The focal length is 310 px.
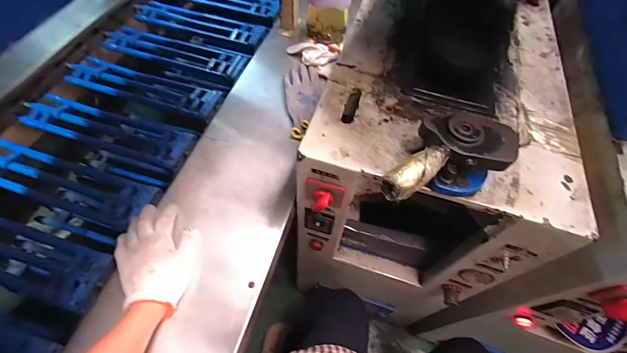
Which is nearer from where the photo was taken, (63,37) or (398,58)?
(398,58)

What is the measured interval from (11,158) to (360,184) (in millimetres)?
689

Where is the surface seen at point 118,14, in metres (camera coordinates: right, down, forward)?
(-0.576, -0.478, 0.911)

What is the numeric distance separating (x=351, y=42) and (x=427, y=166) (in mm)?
348

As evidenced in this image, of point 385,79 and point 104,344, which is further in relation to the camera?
point 385,79

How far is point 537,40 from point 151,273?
821mm

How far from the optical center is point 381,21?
61.6 cm

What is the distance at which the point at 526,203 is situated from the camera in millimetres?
410

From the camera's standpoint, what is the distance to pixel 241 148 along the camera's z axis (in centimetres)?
61.7

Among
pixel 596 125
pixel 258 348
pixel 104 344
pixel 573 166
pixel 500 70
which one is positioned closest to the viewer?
pixel 104 344

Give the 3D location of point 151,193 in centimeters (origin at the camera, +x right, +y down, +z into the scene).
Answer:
(-31.1, 3.2, 59.2)

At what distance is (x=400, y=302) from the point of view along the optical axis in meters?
0.91

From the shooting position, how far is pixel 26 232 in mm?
562

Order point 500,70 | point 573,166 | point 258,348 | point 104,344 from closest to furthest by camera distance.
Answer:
1. point 104,344
2. point 573,166
3. point 500,70
4. point 258,348

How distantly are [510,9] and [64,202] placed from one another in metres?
1.02

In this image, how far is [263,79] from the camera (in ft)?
2.47

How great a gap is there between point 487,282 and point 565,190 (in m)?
0.24

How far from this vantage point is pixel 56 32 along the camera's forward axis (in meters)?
0.76

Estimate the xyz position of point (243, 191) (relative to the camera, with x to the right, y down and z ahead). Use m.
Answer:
(-0.129, 0.027, 0.573)

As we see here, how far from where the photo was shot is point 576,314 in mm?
501

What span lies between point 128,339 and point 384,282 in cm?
68.8

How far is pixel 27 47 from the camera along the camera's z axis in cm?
71.8

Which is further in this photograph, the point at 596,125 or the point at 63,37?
the point at 63,37
